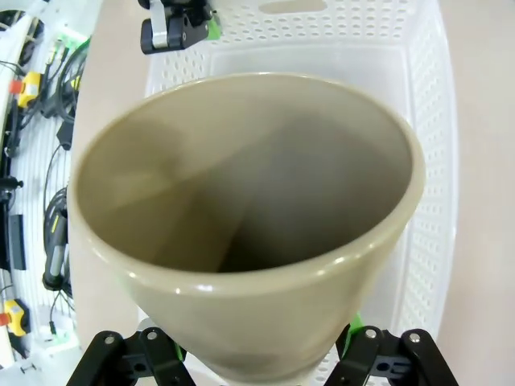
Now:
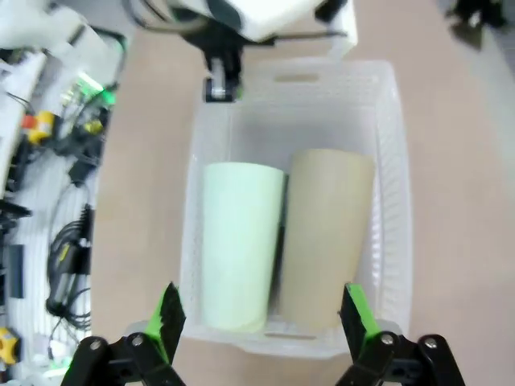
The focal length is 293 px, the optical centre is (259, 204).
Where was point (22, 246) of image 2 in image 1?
[22, 215]
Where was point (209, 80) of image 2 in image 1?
[148, 20]
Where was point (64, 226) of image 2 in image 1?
[56, 192]
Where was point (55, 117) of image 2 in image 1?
[41, 77]
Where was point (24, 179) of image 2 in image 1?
[18, 145]
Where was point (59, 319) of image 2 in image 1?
[58, 292]
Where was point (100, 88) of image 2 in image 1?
[85, 39]
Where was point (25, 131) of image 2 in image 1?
[14, 96]
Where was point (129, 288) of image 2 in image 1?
[107, 275]
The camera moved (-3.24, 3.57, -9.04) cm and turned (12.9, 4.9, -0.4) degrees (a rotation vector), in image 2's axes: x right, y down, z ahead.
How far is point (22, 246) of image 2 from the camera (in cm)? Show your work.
In image 1: (22, 215)
Lens distortion: too large to triangulate
Depth ≈ 60.2 cm
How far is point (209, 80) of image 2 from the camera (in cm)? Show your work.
In image 1: (148, 20)
Lens distortion: too large to triangulate
Depth ≈ 24.2 cm
